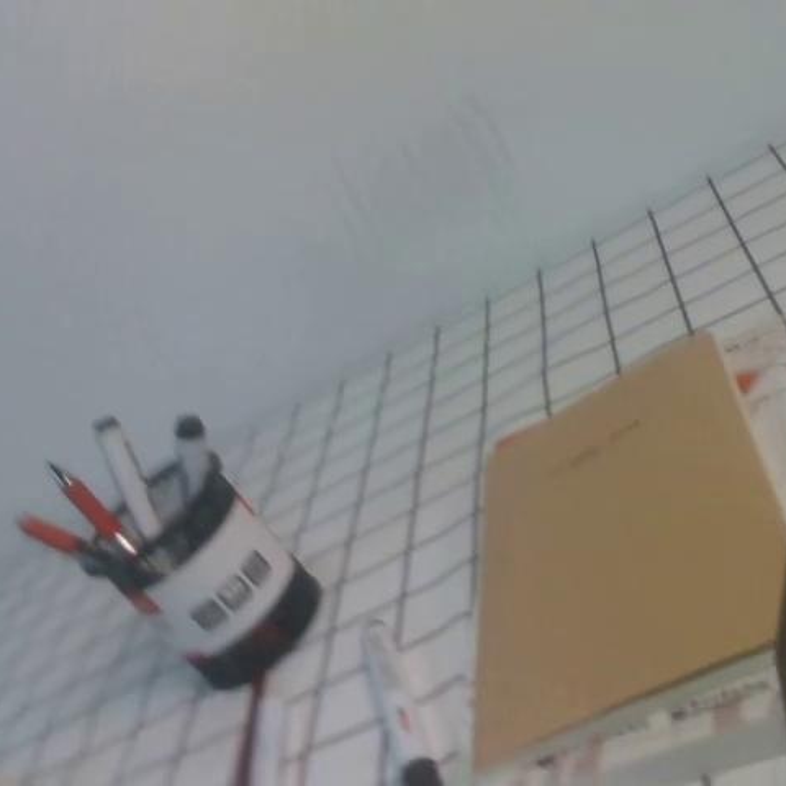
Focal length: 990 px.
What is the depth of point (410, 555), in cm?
55.9
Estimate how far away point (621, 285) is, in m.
0.683
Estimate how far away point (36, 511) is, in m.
0.937
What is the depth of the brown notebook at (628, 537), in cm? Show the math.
Physical size ≈ 13.8 cm
Opposite edges: (481, 602), (767, 476)
Apparent size = √((767 - 481)² + (602 - 476)²) = 313 px
Distance from the camera = focal length × physical size / apparent size = 990 × 13.8 / 313 = 43.6 cm
